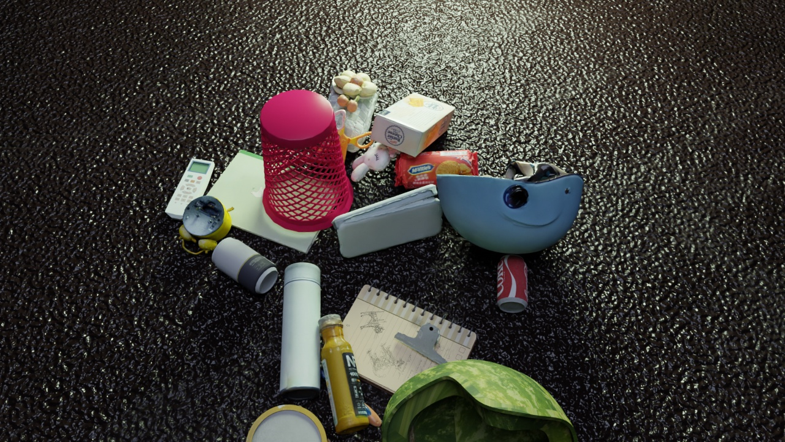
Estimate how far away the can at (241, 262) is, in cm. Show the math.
Edge pixels: (216, 244), (274, 284)
Actual span: about 12.9 cm
Apparent span = sqrt((274 - 216)^2 + (284 - 244)^2) = 70 px
Focal length: about 560 px
Depth = focal length * actual span / apparent span = 560 * 12.9 / 70 = 103.2 cm
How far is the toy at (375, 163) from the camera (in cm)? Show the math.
Edge pixels: (352, 180), (389, 147)
Actual span: about 10.3 cm
Apparent span = sqrt((389 - 352)^2 + (180 - 147)^2) = 50 px
Depth = focal length * actual span / apparent span = 560 * 10.3 / 50 = 115.4 cm
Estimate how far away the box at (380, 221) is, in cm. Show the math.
Edge pixels: (337, 236), (441, 207)
Actual span: about 20.3 cm
Apparent span = sqrt((441 - 337)^2 + (236 - 207)^2) = 108 px
Depth = focal length * actual span / apparent span = 560 * 20.3 / 108 = 105.3 cm
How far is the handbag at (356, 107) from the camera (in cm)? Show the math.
Edge pixels: (350, 69), (350, 137)
Actual span: about 14.6 cm
Apparent span = 137 - 69 = 68 px
Depth = focal length * actual span / apparent span = 560 * 14.6 / 68 = 120.2 cm
